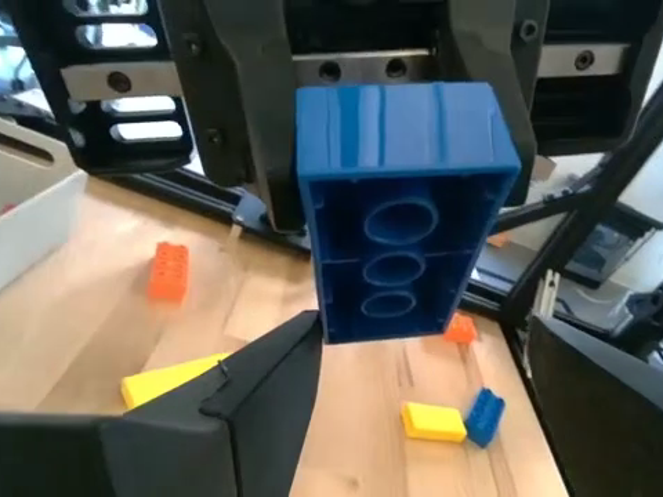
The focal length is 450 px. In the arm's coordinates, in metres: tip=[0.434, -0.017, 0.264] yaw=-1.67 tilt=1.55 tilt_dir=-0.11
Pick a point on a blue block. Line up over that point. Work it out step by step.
Blue block: at (409, 166)
Spot straight below the gripper: (422, 330)
Error right in the image ≈ -0.025 m
Error up in the image ≈ -0.029 m (measured parallel to the ground, though from here the point appears above the landing spot)
Image right, in the arm's axes = (cos(yaw), sin(yaw)) = (cos(-1.67), sin(-1.67)) = (-0.099, -0.995)
Image up, in the arm's axes = (-sin(yaw), cos(yaw)) = (0.995, -0.099)
Move = error right × image right + error up × image up = -0.025 × (-0.099, -0.995) + (-0.029) × (0.995, -0.099) = (-0.026, 0.028) m
Goal = tip + move = (0.434, -0.017) + (-0.026, 0.028) = (0.408, 0.011) m
Length of the move = √((-0.026)² + 0.028²) = 0.038 m
Lined up before moving (within 0.02 m)? 0.038 ≥ 0.02, so no
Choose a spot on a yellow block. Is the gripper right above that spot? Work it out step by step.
Yellow block: at (434, 423)
Spot straight below the gripper: (422, 330)
Error right in the image ≈ 0.145 m
Error up in the image ≈ 0.250 m (measured parallel to the ground, though from here the point appears below the landing spot)
Image right, in the arm's axes = (cos(yaw), sin(yaw)) = (cos(-1.67), sin(-1.67)) = (-0.099, -0.995)
Image up, in the arm's axes = (-sin(yaw), cos(yaw)) = (0.995, -0.099)
Move = error right × image right + error up × image up = 0.145 × (-0.099, -0.995) + 0.250 × (0.995, -0.099) = (0.234, -0.169) m
Goal = tip + move = (0.434, -0.017) + (0.234, -0.169) = (0.668, -0.186) m
Length of the move = √(0.234² + (-0.169)²) = 0.289 m
Lined up (within 0.02 m)? 0.289 ≥ 0.02, so no
